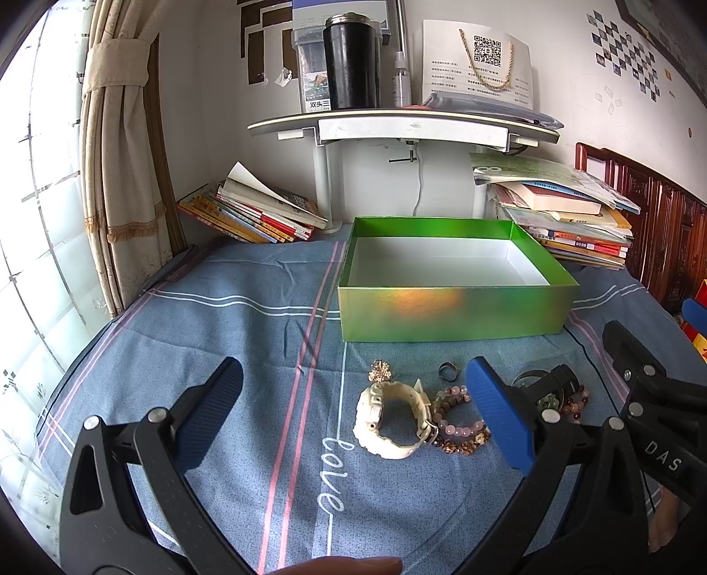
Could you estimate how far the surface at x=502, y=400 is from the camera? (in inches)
~3.0 inches
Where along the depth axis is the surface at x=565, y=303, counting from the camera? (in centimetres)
~24.1 centimetres
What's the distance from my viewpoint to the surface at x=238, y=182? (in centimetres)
~45.6 centimetres
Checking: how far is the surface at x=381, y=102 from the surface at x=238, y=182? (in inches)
~11.7 inches
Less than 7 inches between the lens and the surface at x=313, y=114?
No
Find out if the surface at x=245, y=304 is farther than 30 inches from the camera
No
